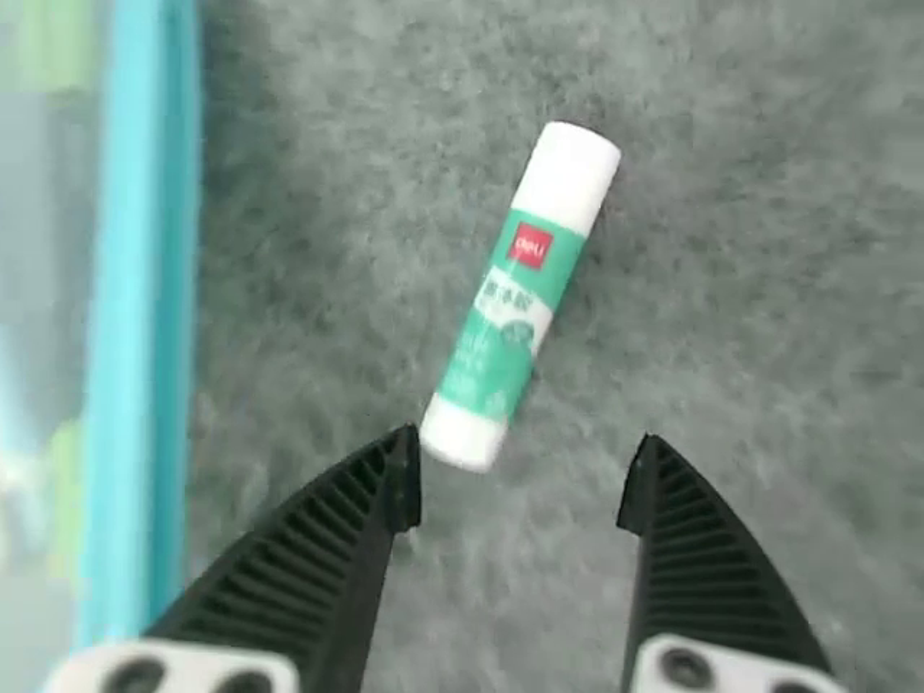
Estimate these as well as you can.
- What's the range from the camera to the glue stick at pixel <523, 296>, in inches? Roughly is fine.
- Roughly 6 inches from the viewpoint.
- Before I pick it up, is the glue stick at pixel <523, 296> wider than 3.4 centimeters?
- no
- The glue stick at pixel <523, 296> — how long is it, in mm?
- 89 millimeters or so.
